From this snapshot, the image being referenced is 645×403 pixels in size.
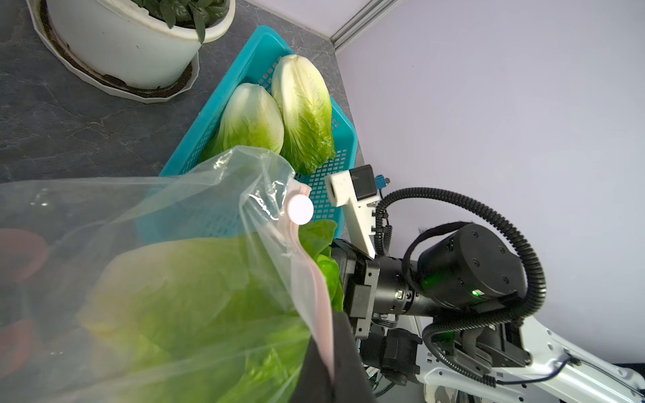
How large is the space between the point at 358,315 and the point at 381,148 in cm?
59.4

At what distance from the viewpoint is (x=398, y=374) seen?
0.42m

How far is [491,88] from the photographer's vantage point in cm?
53.7

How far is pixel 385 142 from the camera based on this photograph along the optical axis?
2.331ft

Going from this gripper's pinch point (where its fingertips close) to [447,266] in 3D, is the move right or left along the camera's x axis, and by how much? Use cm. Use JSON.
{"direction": "right", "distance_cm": 10.0}

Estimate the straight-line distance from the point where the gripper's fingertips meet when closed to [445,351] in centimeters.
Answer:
19.1

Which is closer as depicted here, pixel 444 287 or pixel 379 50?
pixel 444 287

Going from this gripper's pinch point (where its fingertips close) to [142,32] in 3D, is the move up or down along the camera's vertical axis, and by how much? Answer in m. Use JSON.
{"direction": "up", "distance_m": 0.197}

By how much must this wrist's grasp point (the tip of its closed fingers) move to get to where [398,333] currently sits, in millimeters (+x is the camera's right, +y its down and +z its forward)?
(144, 198, 349)

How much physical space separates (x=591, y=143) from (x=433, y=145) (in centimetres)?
30.0

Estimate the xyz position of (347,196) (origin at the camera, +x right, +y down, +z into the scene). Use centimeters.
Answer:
(2.1, -0.1, 21.3)

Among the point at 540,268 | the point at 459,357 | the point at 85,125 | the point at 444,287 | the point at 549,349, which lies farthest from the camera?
the point at 85,125

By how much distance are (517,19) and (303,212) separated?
65.9cm

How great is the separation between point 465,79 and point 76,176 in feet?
2.44

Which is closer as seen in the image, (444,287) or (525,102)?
(444,287)

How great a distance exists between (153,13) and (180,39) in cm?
2.5

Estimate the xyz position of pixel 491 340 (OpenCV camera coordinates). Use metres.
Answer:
(0.158, 0.126, 0.214)

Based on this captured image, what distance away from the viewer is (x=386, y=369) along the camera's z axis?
0.43 metres

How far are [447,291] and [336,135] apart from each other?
0.38 m

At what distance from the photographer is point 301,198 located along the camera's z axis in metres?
0.17

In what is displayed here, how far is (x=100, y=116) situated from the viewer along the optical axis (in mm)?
272

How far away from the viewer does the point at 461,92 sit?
57.4 cm

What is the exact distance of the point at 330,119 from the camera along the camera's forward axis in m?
0.42

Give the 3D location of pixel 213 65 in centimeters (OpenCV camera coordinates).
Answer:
(-19.3, -21.5, 39.2)

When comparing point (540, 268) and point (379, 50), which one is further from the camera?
point (379, 50)

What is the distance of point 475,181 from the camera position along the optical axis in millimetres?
593

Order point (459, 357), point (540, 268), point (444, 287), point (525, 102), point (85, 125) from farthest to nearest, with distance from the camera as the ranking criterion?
point (525, 102), point (85, 125), point (459, 357), point (444, 287), point (540, 268)
